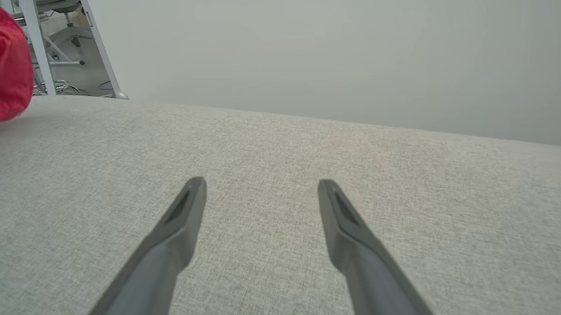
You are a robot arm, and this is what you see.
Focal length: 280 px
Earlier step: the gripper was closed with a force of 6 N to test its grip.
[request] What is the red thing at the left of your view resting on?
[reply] The pale, fabric-like surface
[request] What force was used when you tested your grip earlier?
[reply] The grip was tested with a force of 6 N.
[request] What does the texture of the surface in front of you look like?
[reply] It has a fine, speckled texture like woven fabric.
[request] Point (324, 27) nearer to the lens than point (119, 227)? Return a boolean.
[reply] False
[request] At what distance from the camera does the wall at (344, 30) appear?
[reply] Approx. 47.6 centimeters
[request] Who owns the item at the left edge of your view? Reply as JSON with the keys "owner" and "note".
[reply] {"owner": null, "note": "The photo can't show who owns it."}
